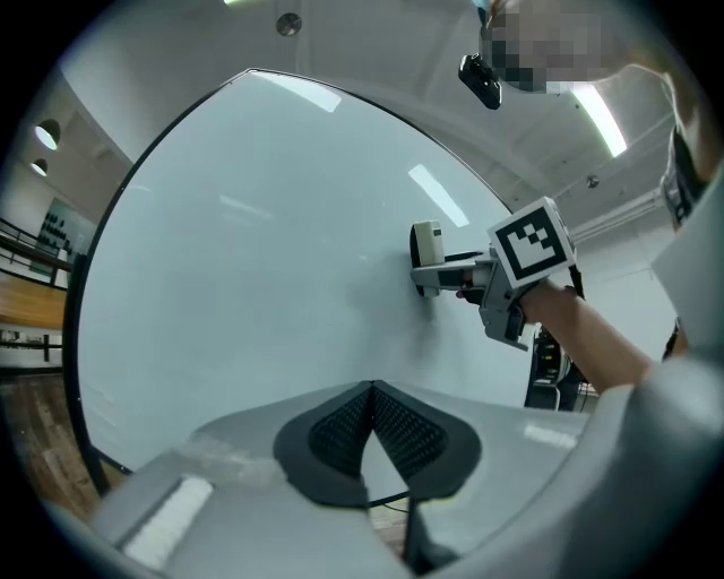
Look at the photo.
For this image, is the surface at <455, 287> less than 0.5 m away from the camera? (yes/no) yes
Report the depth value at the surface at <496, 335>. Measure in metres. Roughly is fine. 0.18 m
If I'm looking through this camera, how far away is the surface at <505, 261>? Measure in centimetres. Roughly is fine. 14 cm
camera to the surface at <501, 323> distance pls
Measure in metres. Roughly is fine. 0.17 m
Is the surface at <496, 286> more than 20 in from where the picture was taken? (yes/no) no
